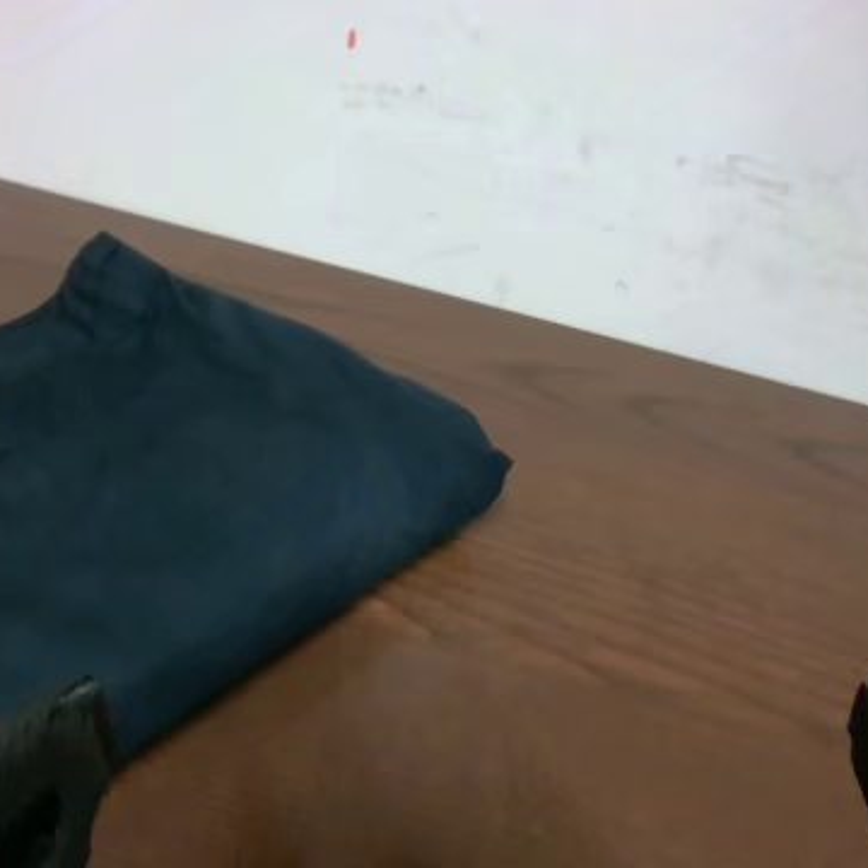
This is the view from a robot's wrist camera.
Query: how far till the fingertips are even with the garment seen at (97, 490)
I need it in centimetres. Reply in plain English.
Result: Measured along the approach axis, the fingertips are short of the garment by 19.7 centimeters.
Query: How much left-right adjustment before the fingers are lined up with the garment (centimetres)? Reply in plain English.
Result: Seen from the wrist camera, the garment is offset from the fingertips by 15.3 centimeters to the left.
